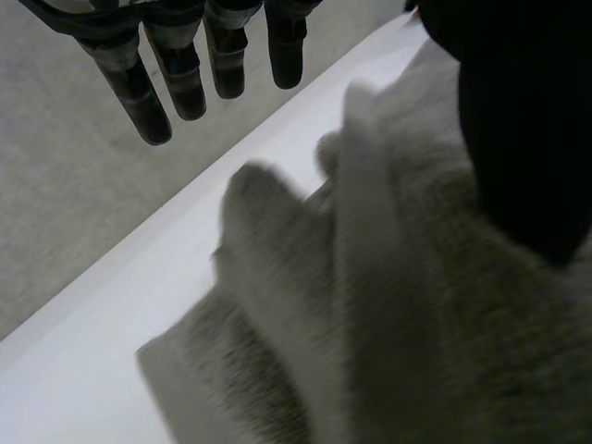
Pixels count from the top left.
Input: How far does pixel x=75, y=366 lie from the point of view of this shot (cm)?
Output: 25.9 centimeters
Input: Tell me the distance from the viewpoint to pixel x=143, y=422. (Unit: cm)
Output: 16.6 centimeters
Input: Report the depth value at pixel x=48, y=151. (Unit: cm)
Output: 50.0 centimeters
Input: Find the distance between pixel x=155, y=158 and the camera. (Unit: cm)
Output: 58.1 centimeters
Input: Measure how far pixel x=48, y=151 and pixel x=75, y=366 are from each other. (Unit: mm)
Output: 367 millimeters
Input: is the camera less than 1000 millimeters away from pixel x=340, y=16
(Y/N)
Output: Y
